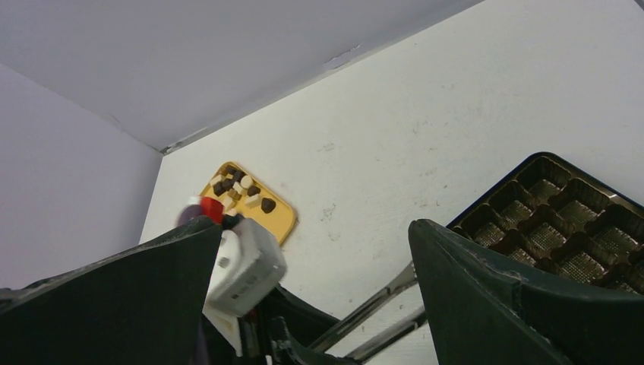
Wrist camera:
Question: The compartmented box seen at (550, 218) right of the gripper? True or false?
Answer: True.

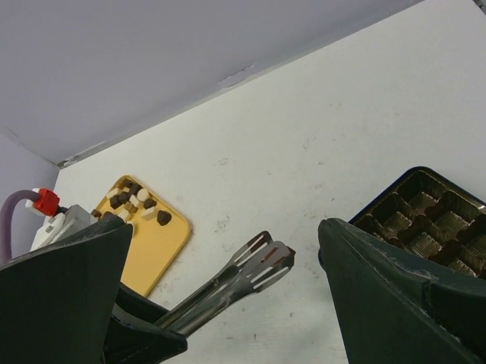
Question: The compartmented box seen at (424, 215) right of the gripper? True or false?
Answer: True.

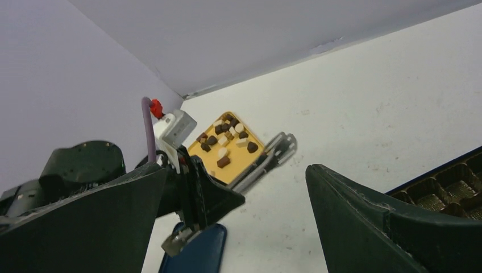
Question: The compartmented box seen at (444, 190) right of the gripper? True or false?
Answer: True.

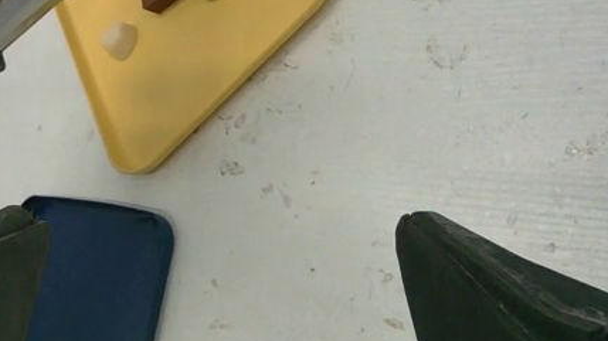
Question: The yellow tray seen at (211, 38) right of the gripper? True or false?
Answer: False.

